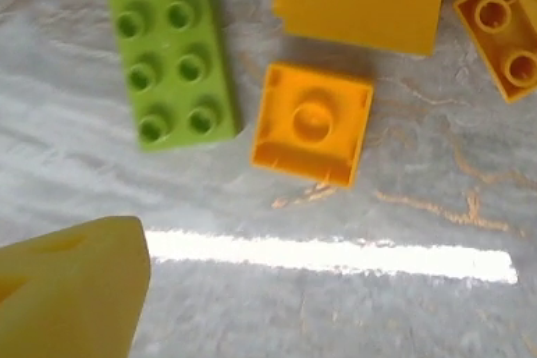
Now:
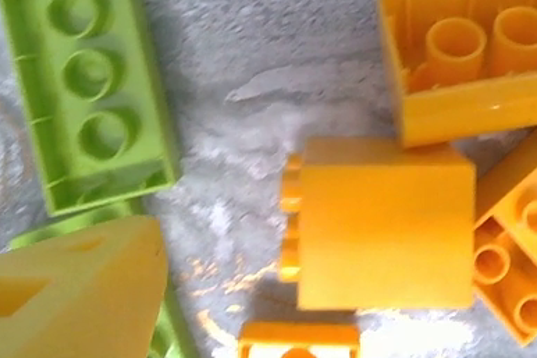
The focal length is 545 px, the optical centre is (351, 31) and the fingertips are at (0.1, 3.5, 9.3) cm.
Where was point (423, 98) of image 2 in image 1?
out of view
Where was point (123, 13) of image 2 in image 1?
out of view
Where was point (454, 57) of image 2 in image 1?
out of view
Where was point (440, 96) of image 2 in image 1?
out of view
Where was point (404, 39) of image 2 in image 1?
out of view
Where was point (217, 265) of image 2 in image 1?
[262, 13]
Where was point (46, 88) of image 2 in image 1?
out of view
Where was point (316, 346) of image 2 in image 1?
[332, 82]
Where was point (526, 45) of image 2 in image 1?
out of view
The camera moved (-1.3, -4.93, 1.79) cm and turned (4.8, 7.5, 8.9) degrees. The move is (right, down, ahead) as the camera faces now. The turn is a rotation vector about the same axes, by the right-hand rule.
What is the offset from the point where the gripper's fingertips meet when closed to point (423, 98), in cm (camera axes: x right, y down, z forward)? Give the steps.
Same point in image 1: out of view, so can't triangulate
Depth ≈ 11.5 cm
Right of the camera = (x − centre x) × depth / focal length = (423 − 351) × 11.5 / 545 = 1.5 cm
Down from the camera = (y − centre y) × depth / focal length = (98 − 31) × 11.5 / 545 = 1.4 cm
Offset = (right, down, depth) − fingertips = (1.5, 1.4, 11.5) − (0.1, 3.5, 9.3) = (1.4, -2.1, 2.2) cm
If I closed now, would that point be between the fingertips? no
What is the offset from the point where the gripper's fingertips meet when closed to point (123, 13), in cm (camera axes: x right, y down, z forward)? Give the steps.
Same point in image 1: out of view, so can't triangulate
Depth ≈ 13.8 cm
Right of the camera = (x − centre x) × depth / focal length = (123 − 351) × 13.8 / 545 = -5.8 cm
Down from the camera = (y − centre y) × depth / focal length = (13 − 31) × 13.8 / 545 = -0.5 cm
Offset = (right, down, depth) − fingertips = (-5.8, -0.5, 13.8) − (0.1, 3.5, 9.3) = (-5.9, -4.0, 4.5) cm
If I closed now, would that point be between the fingertips? no
